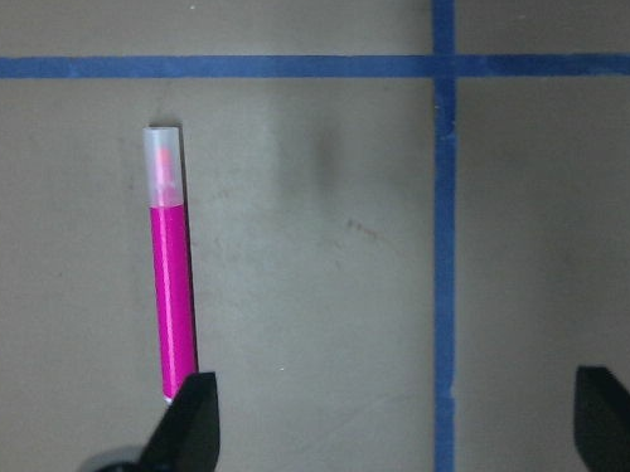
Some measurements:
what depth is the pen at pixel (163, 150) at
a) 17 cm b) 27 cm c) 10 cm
b) 27 cm
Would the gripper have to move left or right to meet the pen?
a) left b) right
a) left
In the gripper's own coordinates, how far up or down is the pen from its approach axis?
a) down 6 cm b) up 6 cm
b) up 6 cm
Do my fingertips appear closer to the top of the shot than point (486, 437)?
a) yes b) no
a) yes
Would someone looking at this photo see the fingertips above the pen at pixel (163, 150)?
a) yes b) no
b) no
